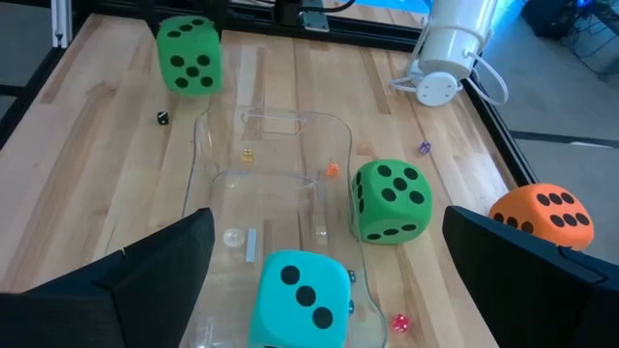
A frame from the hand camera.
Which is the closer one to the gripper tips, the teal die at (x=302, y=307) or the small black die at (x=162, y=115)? The teal die is the nearer one.
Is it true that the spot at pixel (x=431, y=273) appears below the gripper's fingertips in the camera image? Yes.
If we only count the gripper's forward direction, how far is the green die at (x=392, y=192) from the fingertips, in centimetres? It's 22.3 cm.
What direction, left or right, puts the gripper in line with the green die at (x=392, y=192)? It's right for the green die at (x=392, y=192).
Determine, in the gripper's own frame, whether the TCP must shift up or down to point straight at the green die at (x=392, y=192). Move the gripper down.
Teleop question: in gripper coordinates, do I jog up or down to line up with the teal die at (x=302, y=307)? It's down.
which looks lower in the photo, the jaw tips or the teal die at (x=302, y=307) In the photo, the teal die at (x=302, y=307) appears lower than the jaw tips.
